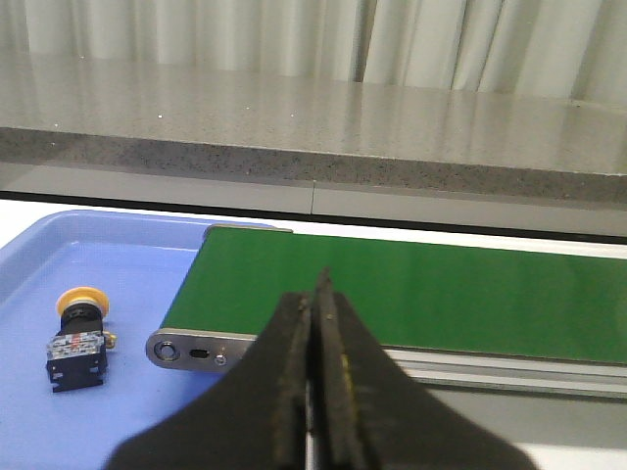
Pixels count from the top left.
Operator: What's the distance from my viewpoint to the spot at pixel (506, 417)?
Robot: 351 millimetres
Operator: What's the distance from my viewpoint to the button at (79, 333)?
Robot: 347 millimetres
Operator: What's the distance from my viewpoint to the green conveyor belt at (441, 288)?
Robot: 376 millimetres
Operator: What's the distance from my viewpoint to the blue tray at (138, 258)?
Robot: 506 millimetres
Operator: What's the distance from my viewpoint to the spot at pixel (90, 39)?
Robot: 1103 millimetres
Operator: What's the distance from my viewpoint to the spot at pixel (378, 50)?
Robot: 1131 millimetres
